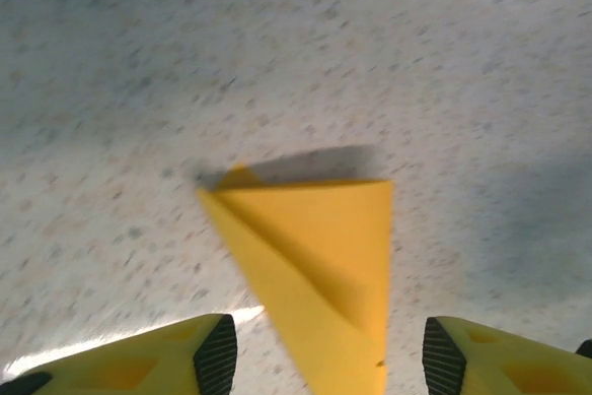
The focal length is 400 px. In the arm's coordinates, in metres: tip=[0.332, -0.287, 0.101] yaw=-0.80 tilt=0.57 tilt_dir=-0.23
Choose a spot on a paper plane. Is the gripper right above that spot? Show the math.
Paper plane: at (324, 260)
Spot straight below the gripper: (237, 239)
Error right in the image: about 0.037 m
Error up in the image: about -0.014 m
Image right, in the arm's axes = (cos(yaw), sin(yaw)) = (cos(-0.80), sin(-0.80)) = (0.697, -0.717)
Image up, in the arm's axes = (-sin(yaw), cos(yaw)) = (0.717, 0.697)
Move = error right * image right + error up * image up = 0.037 * (0.697, -0.717) + (-0.014) * (0.717, 0.697) = (0.016, -0.036) m
New position = tip + move = (0.332, -0.287) + (0.016, -0.036) = (0.348, -0.323) m
Length of the move = sqrt(0.016^2 + (-0.036)^2) = 0.039 m
Lined up (within 0.02 m)? 0.039 >= 0.02, so no
